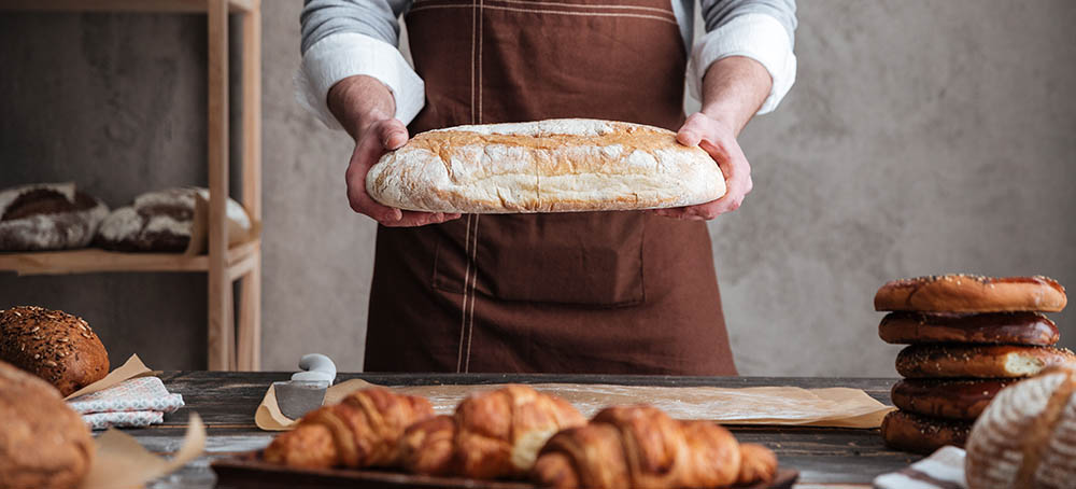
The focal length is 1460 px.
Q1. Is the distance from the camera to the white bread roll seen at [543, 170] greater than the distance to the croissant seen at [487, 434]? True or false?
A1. True.

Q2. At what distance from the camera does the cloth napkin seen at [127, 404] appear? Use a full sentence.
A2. The cloth napkin seen at [127, 404] lies at roughly 1.30 meters from the camera.

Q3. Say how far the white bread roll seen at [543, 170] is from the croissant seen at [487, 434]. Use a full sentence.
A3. Taking depth into account, the white bread roll seen at [543, 170] and the croissant seen at [487, 434] are 0.46 meters apart.

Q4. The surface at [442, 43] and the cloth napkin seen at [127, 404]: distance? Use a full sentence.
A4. From the surface at [442, 43] to the cloth napkin seen at [127, 404] it is 0.69 meters.

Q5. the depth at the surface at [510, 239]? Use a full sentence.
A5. The z-distance from the camera to the surface at [510, 239] is 1.76 meters.

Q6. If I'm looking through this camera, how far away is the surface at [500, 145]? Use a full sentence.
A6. Seen from the camera, the surface at [500, 145] lies at a depth of 1.43 meters.

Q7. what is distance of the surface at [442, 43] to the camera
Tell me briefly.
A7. The surface at [442, 43] sits 1.81 meters from the camera.

